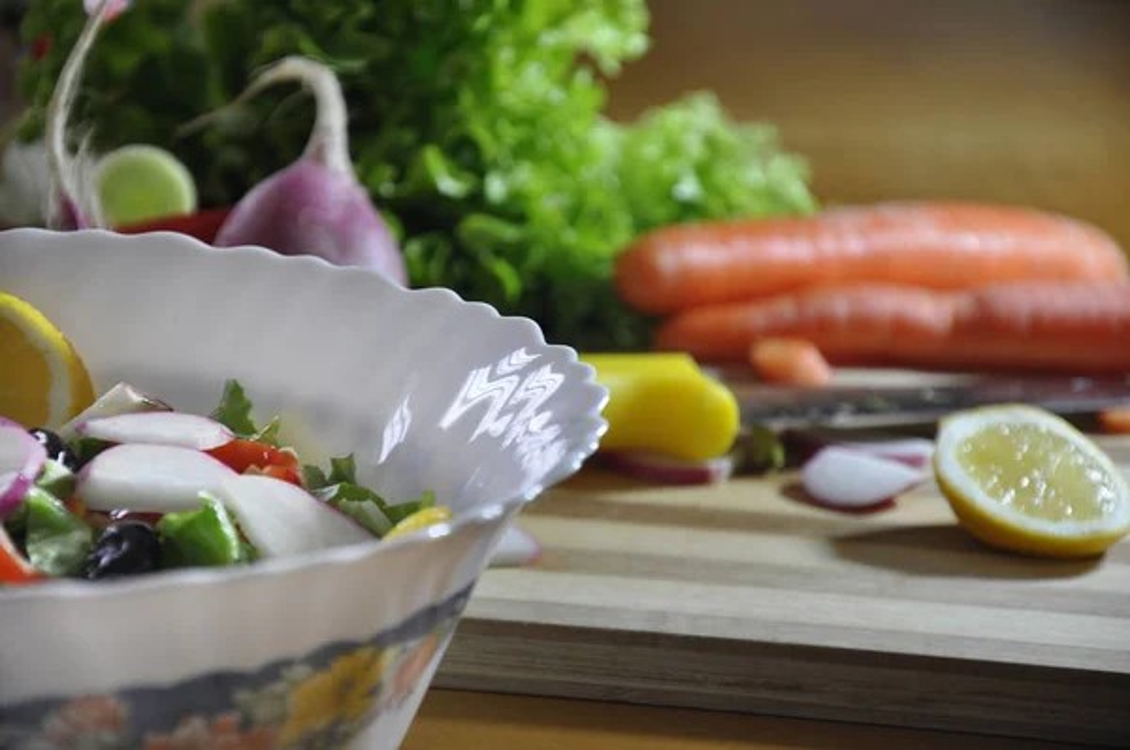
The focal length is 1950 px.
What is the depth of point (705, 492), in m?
0.604
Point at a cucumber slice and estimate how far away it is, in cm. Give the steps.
Position in the image: (144, 185)
Opposite edges: (96, 183), (194, 187)
Size in pixels = √((194 - 96)² + (187 - 183)²) = 98 px
Real size ≈ 3.6 cm
Distance = focal length · real size / size in pixels = 1950 · 3.6 / 98 = 71.6 cm
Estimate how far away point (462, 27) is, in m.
0.747
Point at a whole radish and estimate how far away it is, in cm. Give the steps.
Position in the image: (315, 191)
Opposite edges: (283, 59), (334, 262)
Size in pixels = √((334 - 283)² + (262 - 59)²) = 209 px
Real size ≈ 6.8 cm
Distance = focal length · real size / size in pixels = 1950 · 6.8 / 209 = 63.4 cm
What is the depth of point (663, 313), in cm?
80.3
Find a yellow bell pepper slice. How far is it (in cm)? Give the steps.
Position in the image: (665, 406)
Opposite edges: (581, 358), (737, 434)
Size in pixels = √((737 - 581)² + (434 - 358)²) = 174 px
Real size ≈ 5.5 cm
Distance = focal length · real size / size in pixels = 1950 · 5.5 / 174 = 61.6 cm
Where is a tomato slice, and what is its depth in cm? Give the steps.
Position in the image: (253, 456)
Opposite edges: (208, 451), (296, 460)
Size in pixels = √((296 - 208)² + (460 - 451)²) = 88 px
Real size ≈ 2.0 cm
Distance = focal length · real size / size in pixels = 1950 · 2.0 / 88 = 44.3 cm
